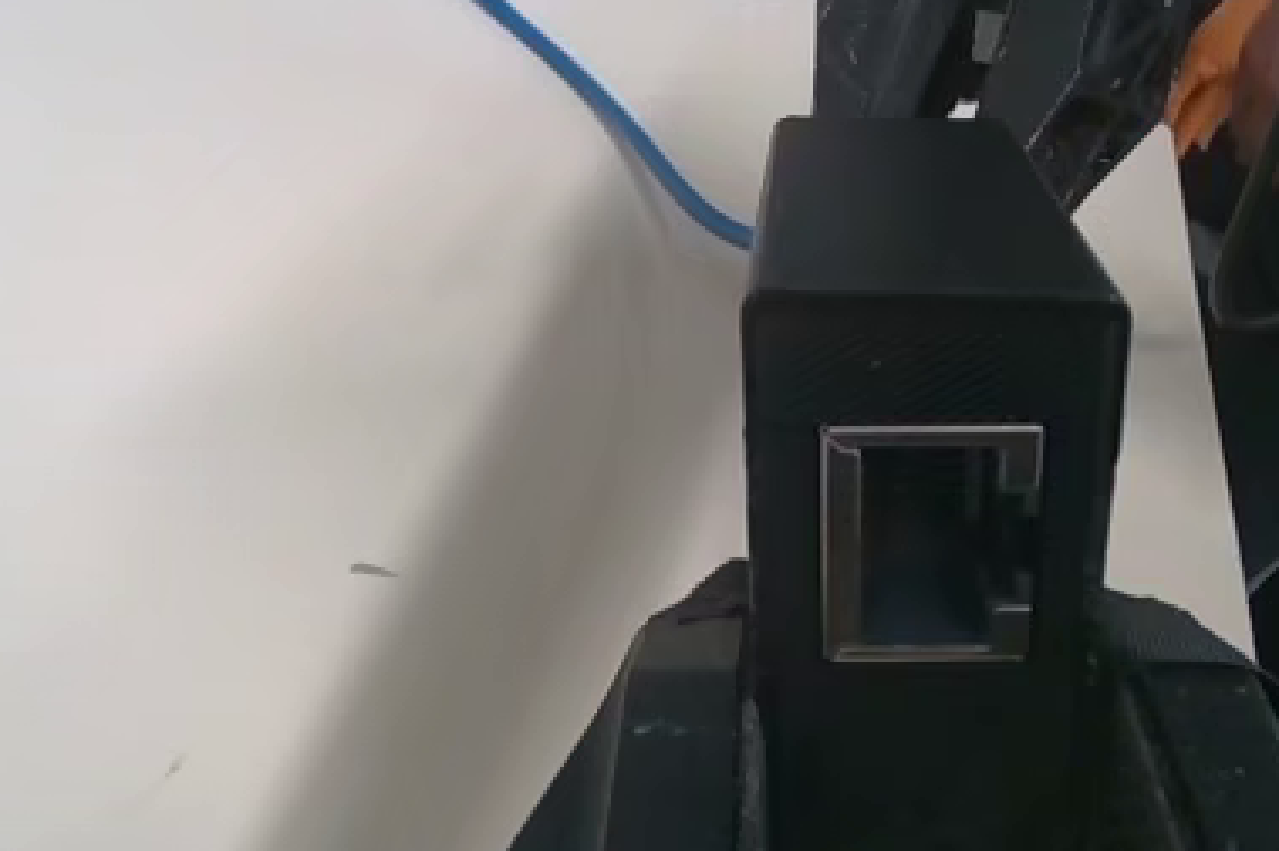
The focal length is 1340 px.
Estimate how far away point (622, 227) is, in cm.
35.5
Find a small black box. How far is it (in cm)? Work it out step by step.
Location: (929, 528)
Endpoints: (754, 611), (1084, 611)
Size in the image = 1084 - 754 = 330 px
True size ~ 1.9 cm
Distance = focal length * true size / size in the image = 1340 * 1.9 / 330 = 7.7 cm
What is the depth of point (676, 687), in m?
0.077
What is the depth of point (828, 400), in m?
0.075
